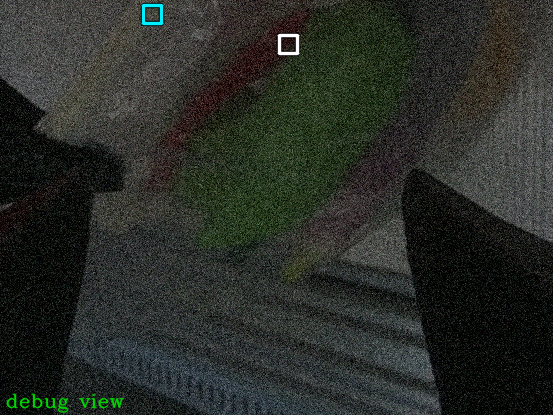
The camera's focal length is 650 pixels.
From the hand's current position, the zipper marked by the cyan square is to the left.
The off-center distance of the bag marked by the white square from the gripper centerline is 1.6 cm right.
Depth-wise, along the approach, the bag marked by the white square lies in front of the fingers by 8.2 cm.
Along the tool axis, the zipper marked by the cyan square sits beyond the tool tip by 7.1 cm.
